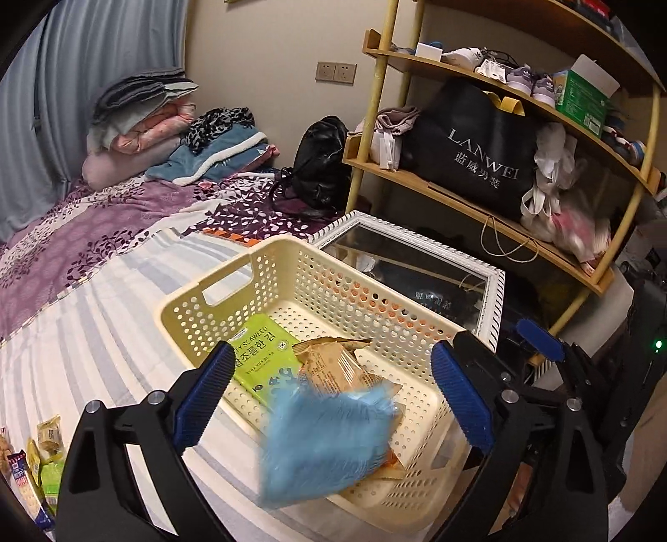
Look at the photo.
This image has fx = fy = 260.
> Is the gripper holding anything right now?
The gripper doesn't appear to be holding anything; its jaws are open, with a blurry blue item between them that looks to be in motion over the basket.
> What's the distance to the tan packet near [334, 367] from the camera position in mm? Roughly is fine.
221
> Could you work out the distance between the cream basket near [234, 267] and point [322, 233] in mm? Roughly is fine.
307
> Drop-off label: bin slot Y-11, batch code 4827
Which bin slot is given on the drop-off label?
The label gives bin slot Y-11.
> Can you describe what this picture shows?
A cream plastic basket with snack packets and a blurry blue item sits on a striped bed sheet in a bedroom, with a gripper in front and shelves holding bags and shoes behind.
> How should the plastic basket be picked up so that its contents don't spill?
Hold it by the handle openings at both ends and keep it level.
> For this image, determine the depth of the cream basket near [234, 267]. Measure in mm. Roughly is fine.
271
